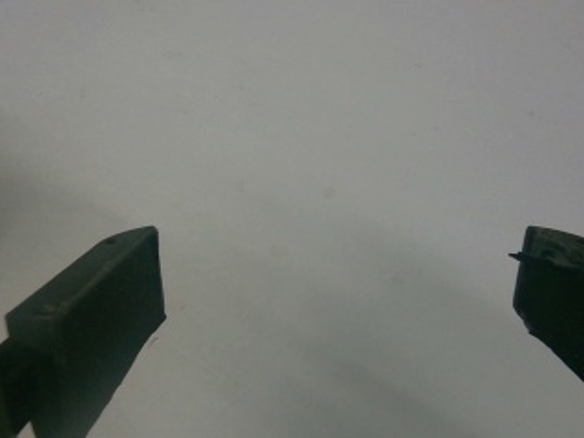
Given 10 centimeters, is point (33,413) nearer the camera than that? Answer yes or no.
yes
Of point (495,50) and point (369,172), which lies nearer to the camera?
point (369,172)
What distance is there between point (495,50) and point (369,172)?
13.6 centimeters
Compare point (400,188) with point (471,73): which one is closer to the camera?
point (400,188)
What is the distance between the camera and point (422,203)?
20.3 centimeters
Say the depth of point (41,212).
21.0 centimeters
